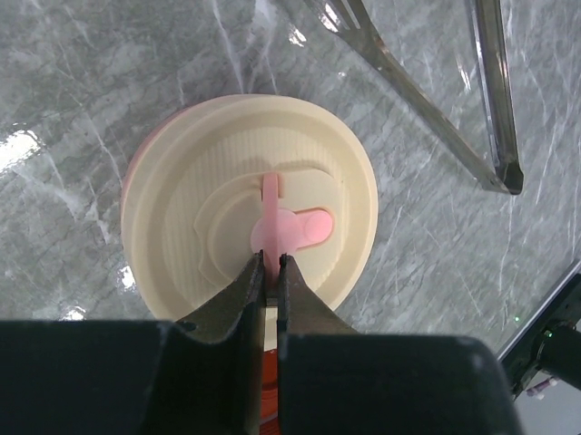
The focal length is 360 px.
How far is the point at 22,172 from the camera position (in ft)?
0.52

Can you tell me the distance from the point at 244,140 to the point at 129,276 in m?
0.11

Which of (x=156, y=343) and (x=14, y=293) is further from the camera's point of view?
(x=14, y=293)

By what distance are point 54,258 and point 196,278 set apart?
0.08 meters

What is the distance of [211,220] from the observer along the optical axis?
0.469 ft

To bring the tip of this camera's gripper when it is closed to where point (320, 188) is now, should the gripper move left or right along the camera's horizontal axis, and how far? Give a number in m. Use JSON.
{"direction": "right", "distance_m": 0.019}

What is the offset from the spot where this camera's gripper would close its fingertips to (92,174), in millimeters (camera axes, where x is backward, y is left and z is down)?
(-23, 90, -40)

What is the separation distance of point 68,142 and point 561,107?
0.42 m

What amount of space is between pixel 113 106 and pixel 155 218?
0.244 ft

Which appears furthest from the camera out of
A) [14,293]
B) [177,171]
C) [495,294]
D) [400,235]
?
[495,294]

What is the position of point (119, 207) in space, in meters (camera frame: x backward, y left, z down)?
(-0.181, 0.087, -0.006)

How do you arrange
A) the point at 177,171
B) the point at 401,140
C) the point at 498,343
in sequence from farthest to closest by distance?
the point at 498,343, the point at 401,140, the point at 177,171

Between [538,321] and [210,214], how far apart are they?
1.537ft

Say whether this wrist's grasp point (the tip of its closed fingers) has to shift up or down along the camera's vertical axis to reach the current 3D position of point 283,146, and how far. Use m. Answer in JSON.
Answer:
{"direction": "up", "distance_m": 0.047}

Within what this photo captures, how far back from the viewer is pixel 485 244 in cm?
34.5

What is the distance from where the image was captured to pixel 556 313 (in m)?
0.44

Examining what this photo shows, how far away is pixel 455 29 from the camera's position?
257 mm

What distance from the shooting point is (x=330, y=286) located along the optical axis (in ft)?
0.57

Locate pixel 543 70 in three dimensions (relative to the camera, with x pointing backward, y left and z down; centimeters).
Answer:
(-31.8, -23.0, -13.6)

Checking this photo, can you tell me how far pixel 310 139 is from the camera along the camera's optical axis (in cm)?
14.7

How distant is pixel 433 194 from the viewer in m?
0.29

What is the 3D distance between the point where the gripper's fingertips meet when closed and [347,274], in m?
0.04

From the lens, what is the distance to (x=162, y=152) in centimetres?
12.4

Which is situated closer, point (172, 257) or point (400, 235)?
point (172, 257)

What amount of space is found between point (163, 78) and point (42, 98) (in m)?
0.05

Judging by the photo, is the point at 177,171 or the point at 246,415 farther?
the point at 177,171

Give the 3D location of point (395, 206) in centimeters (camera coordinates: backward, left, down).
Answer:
(-27.4, -8.2, -1.0)
